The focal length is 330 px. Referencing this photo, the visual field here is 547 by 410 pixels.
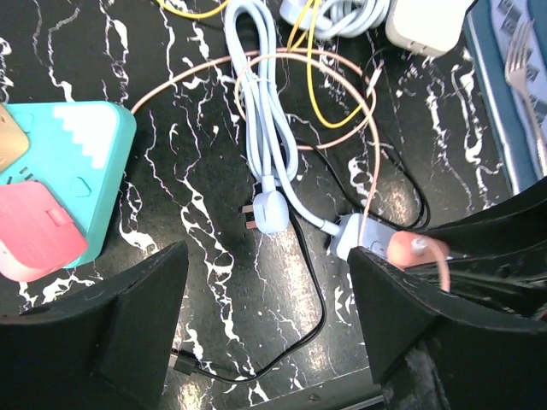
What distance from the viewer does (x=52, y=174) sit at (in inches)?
9.94

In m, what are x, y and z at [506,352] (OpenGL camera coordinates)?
(0.038, -0.024, -0.054)

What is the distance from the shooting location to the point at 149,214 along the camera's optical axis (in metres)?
0.299

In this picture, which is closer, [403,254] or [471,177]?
[403,254]

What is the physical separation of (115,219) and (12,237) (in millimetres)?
93

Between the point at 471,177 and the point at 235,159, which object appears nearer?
the point at 235,159

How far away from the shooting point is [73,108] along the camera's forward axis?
249mm

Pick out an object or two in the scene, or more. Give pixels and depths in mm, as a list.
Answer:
- strip [355,235]: 297 mm

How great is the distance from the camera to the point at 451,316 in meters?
0.072

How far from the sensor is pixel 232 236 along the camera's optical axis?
0.309m

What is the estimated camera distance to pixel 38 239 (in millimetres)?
219

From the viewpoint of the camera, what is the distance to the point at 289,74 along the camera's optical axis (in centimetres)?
32.2

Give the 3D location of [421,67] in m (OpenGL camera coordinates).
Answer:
(0.153, 0.146, -0.343)

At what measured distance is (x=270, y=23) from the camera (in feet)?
0.985

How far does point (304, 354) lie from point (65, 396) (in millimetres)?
281

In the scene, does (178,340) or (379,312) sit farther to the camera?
(178,340)

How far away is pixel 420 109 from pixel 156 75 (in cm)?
26.2

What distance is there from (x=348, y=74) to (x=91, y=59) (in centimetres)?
24.0
